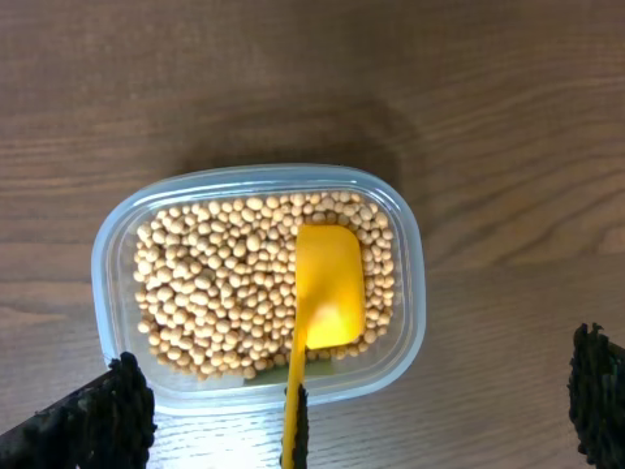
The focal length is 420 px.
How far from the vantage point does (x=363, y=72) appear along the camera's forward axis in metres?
0.278

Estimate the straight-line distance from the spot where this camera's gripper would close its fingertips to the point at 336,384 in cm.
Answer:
13.4

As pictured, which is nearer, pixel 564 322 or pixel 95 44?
pixel 95 44

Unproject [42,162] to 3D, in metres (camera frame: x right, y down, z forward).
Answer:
(-0.169, -0.045, 0.276)

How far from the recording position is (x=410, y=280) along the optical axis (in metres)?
0.220

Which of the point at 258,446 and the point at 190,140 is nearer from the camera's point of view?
the point at 190,140

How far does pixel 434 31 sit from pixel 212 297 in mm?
222

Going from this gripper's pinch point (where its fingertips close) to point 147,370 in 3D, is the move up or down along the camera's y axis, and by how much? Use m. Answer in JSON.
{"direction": "down", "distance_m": 0.036}

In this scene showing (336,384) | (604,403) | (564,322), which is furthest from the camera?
(564,322)

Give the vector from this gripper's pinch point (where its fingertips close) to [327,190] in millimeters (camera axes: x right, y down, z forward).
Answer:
(1, -57, 124)

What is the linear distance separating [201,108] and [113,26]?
7.2 centimetres

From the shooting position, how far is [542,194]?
288mm

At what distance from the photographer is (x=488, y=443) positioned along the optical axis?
0.990ft

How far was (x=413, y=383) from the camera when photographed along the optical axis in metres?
0.296

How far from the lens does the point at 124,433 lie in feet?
0.291

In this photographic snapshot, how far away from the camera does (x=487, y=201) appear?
11.32 inches

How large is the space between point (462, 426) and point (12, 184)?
0.344 meters

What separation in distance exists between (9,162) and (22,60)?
0.063 meters

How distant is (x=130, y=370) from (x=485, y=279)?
257mm

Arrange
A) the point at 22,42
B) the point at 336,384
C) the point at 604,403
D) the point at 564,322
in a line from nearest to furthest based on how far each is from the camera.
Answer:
1. the point at 604,403
2. the point at 336,384
3. the point at 22,42
4. the point at 564,322

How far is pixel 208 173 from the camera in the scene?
8.41 inches

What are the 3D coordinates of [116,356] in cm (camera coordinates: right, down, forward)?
(-9.6, 6.0, 21.5)

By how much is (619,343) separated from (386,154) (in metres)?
0.227

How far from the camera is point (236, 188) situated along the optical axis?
8.48 inches

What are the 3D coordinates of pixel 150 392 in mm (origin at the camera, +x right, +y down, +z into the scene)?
(-38, 37, 102)

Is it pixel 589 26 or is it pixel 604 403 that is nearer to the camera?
pixel 604 403

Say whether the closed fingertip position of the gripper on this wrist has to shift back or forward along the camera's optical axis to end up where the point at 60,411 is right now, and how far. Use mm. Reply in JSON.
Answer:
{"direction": "back", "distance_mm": 21}
